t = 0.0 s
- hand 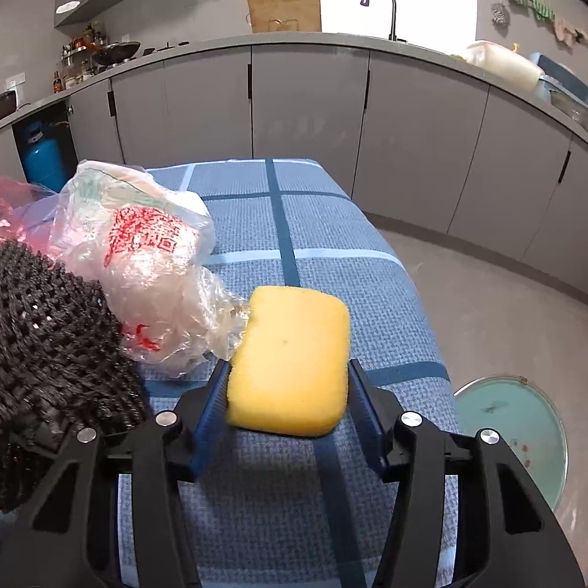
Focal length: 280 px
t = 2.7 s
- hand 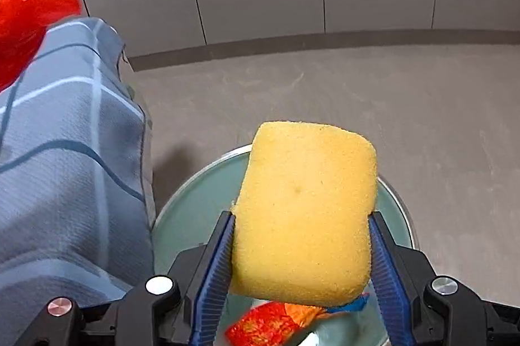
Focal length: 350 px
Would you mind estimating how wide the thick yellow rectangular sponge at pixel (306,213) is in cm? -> 4.7
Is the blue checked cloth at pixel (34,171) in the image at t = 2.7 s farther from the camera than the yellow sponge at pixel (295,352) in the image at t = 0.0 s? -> yes
